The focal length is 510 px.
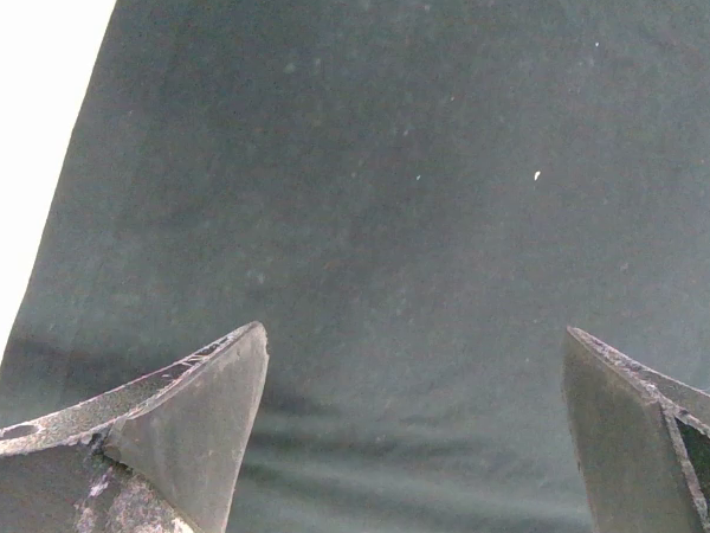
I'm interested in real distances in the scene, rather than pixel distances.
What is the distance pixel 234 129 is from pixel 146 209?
0.135 feet

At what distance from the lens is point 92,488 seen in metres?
0.072

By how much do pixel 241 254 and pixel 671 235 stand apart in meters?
0.262

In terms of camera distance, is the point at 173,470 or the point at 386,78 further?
the point at 386,78

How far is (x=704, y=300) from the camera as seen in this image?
0.343 m

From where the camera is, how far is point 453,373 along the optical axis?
0.271 metres

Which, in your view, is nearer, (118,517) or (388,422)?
(118,517)

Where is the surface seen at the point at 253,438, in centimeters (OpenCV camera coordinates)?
(-4.5, 7.9, 23.8)

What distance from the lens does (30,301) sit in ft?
0.603

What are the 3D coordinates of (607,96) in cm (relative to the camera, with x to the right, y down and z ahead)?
(12.7, -8.6, 24.5)

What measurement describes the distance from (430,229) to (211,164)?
3.86 inches

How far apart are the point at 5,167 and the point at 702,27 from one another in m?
0.317

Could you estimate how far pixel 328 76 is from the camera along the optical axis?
0.632 ft

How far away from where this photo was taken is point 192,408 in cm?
10.2

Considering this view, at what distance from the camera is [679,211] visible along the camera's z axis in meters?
0.297

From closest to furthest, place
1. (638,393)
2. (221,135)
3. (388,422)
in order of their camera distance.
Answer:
(638,393) → (221,135) → (388,422)

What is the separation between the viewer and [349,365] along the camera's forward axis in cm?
24.3

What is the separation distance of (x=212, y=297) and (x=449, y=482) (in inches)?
7.45

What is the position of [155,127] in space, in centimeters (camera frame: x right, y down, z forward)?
(-6.5, -4.6, 17.9)

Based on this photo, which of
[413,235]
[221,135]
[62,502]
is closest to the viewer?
[62,502]

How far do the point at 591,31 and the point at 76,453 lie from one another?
0.831 feet

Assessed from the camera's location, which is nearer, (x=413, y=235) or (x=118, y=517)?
(x=118, y=517)

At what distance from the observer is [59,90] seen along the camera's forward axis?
16.6 centimetres
